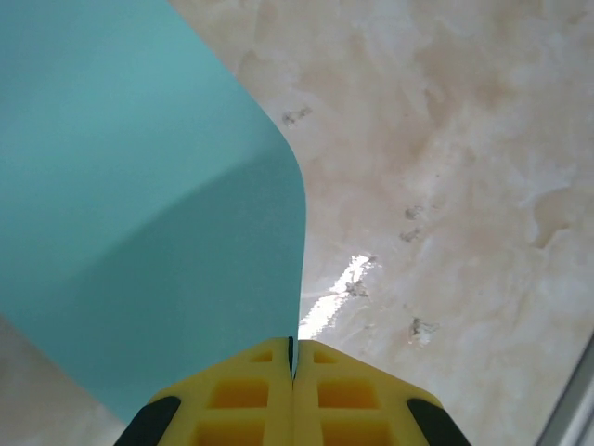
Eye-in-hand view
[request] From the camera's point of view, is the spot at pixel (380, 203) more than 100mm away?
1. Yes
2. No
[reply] 1.
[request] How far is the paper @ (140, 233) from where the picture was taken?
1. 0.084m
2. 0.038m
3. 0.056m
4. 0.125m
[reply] 4.
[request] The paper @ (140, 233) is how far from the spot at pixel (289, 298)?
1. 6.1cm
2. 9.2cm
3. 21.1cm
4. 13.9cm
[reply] 1.
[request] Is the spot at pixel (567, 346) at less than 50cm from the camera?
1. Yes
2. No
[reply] 1.
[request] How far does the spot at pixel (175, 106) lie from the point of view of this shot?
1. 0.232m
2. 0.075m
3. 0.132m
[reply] 3.
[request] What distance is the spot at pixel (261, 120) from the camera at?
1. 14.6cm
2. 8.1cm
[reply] 1.
